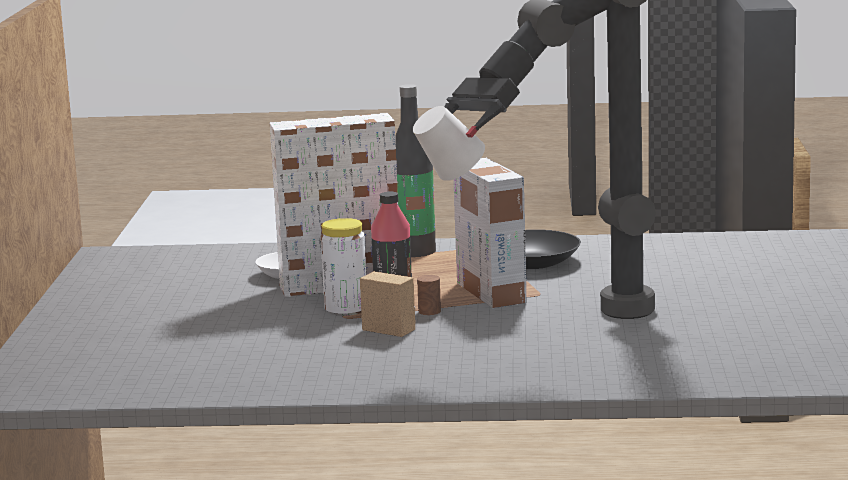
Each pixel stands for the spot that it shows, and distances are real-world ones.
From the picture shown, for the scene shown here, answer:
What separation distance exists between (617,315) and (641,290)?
0.057 metres

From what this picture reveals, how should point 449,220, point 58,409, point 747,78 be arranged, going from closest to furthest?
1. point 58,409
2. point 747,78
3. point 449,220

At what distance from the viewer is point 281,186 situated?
9.939 ft

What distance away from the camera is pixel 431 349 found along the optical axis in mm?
2805

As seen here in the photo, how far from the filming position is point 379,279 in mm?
2869

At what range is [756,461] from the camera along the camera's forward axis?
13.081 ft

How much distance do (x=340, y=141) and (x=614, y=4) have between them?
526 mm

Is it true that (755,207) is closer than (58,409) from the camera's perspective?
No

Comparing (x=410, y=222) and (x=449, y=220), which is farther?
(x=449, y=220)

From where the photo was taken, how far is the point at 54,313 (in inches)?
119.92

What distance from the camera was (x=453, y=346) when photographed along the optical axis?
281.4cm

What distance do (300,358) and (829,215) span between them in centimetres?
339.1

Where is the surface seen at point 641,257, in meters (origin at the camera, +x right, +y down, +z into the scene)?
(0.342, 0.028, 2.905)

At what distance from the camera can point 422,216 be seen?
3.257 m

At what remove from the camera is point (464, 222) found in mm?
3044

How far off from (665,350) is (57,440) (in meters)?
1.115

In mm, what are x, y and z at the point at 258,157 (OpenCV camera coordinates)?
(-618, -308, 6894)

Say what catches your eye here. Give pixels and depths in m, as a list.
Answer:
- bottle (391,238): 2.992 m
